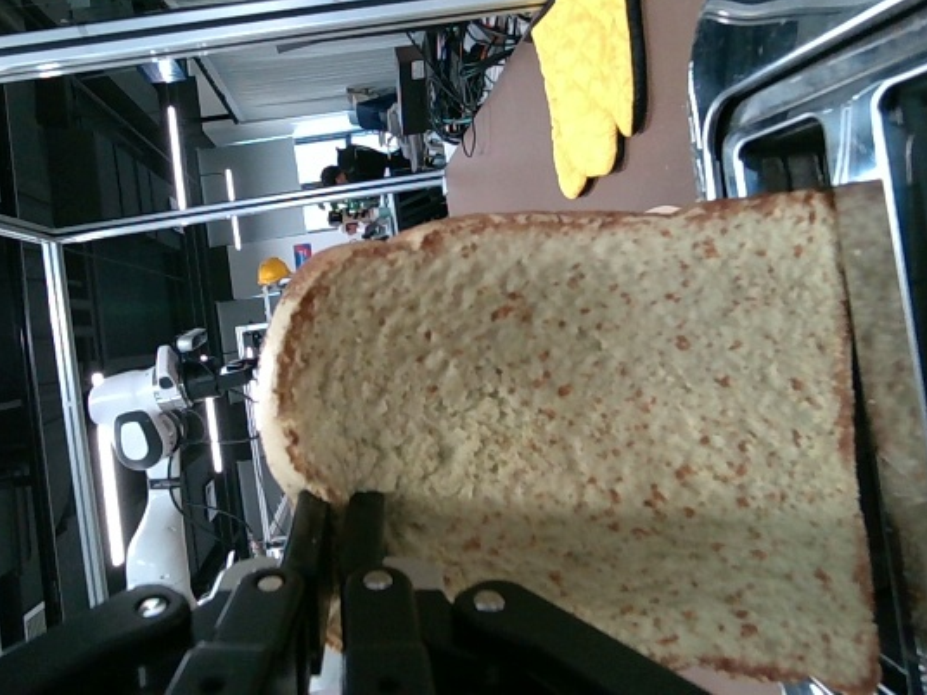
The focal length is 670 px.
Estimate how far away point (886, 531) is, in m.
0.159
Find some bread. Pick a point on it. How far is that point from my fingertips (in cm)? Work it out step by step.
Where the fingertips would meet: pixel (340, 526), depth ≈ 16.4 cm
Bread: pixel (594, 408), depth ≈ 16.0 cm
Forward = object depth - fingertip depth = 16.0 - 16.4 = -0.4 cm
Right of the fingertips ≈ 6.1 cm
Down from the fingertips ≈ -3.0 cm
Straight-line distance = √(forward² + right² + down²) = √((-0.4)² + 6.1² + (-3.0)²) = 6.8 cm
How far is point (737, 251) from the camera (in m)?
0.155
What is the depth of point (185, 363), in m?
1.179
